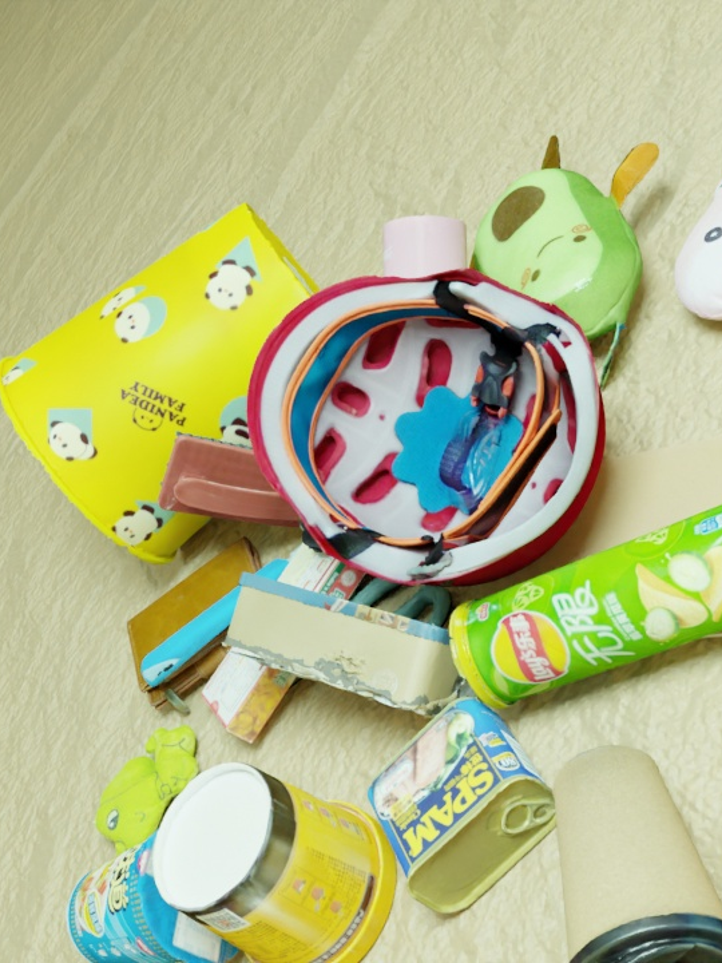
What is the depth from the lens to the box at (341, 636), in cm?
82.8
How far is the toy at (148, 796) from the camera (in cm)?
95.5
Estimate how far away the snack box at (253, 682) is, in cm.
94.1
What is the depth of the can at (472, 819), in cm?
74.5
